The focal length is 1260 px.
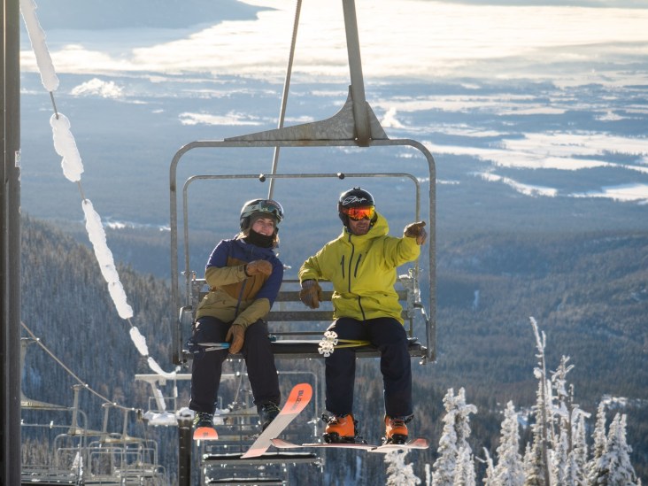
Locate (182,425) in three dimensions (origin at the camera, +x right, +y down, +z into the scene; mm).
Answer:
(-873, 1128, 7793)

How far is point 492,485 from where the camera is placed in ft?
242

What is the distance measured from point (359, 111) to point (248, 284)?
148cm

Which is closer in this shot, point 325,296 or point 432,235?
point 432,235

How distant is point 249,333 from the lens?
8.48m

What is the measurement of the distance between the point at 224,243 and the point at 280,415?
1329mm

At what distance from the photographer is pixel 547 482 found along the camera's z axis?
60570mm

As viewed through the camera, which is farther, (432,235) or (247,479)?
(247,479)

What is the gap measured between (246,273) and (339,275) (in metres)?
0.65

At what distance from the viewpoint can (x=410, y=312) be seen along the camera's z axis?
30.2 feet

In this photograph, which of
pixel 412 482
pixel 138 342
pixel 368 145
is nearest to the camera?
pixel 368 145

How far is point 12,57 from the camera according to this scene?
5.88m

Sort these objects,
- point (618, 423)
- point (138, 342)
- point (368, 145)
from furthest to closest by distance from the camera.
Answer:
point (618, 423)
point (138, 342)
point (368, 145)

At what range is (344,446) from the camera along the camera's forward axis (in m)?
8.08

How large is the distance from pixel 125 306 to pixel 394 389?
473 centimetres

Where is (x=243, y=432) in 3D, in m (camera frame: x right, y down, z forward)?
(-0.72, 1.68, 11.20)

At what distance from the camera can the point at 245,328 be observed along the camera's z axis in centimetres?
850

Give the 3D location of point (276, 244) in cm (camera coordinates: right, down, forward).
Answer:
(-33, 1, 877)

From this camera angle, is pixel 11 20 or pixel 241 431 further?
pixel 241 431

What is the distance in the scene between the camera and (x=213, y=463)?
8.78 m

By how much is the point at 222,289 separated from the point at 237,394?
4000 millimetres

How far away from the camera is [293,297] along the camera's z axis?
30.8 feet

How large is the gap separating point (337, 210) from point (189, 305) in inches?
49.0
